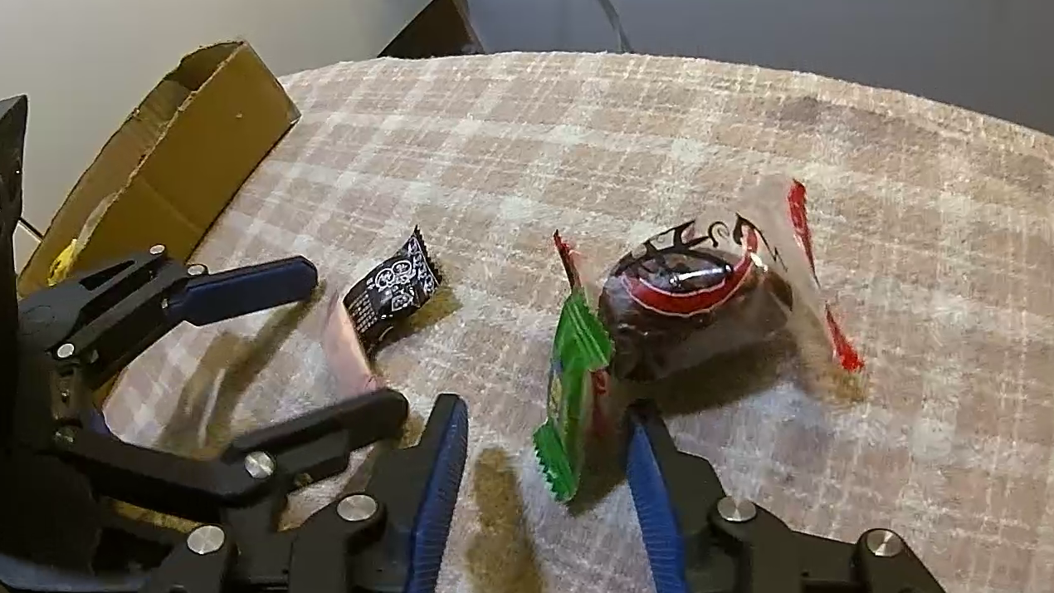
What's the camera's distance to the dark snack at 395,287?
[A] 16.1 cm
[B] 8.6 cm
A
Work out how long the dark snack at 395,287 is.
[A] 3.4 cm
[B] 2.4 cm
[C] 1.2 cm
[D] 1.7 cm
A
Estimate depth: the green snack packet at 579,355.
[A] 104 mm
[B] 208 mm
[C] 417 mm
A
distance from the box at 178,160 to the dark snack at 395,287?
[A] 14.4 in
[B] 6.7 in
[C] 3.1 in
B
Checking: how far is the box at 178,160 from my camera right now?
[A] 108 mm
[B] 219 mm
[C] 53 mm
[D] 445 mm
B
